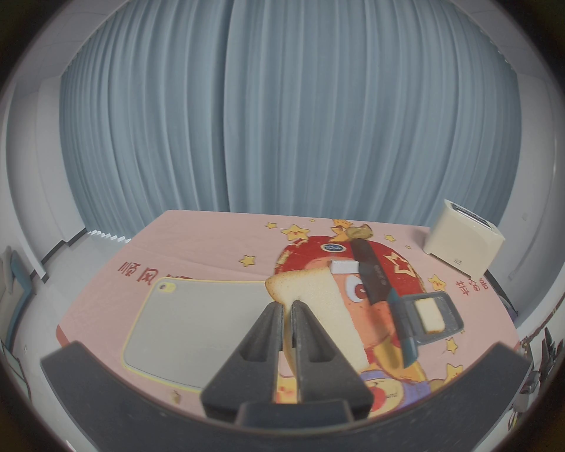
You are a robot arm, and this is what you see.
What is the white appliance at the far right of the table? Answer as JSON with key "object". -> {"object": "toaster"}
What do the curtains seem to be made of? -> Fabric
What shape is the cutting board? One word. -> Rectangular
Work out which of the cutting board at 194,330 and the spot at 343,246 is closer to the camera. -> The cutting board at 194,330, I think.
